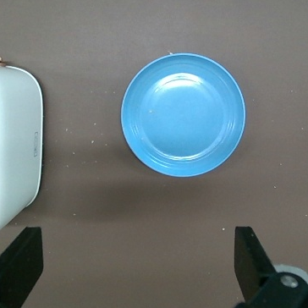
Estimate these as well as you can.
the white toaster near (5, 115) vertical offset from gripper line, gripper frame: Up 0.035 meters
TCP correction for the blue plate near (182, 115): Right 0.046 meters / up 0.020 meters
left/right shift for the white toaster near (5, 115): Left 0.178 meters
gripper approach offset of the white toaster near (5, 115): 0.235 meters
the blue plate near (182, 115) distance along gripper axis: 0.382 meters
